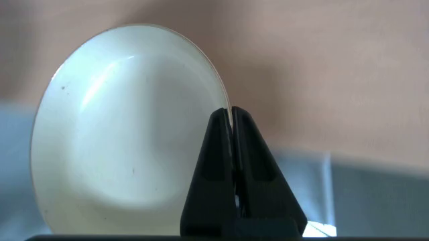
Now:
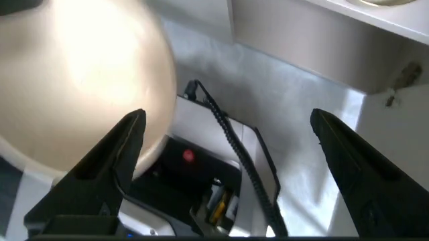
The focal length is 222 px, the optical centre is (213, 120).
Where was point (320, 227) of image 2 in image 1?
out of view
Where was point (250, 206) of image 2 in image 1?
out of view
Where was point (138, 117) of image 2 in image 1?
on the gripper
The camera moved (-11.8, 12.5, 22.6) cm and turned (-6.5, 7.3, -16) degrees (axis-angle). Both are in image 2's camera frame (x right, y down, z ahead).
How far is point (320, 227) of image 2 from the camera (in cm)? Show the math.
In image 1: out of view, so can't triangulate
Depth by eye ≈ 70.8 cm
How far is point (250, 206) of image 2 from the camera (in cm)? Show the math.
In image 1: out of view, so can't triangulate
Depth by eye ≈ 50.2 cm
